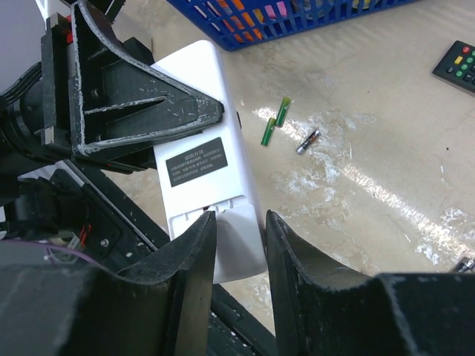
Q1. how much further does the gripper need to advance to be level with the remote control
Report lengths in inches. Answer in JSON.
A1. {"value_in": 10.3}

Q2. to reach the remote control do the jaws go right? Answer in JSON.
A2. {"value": true}

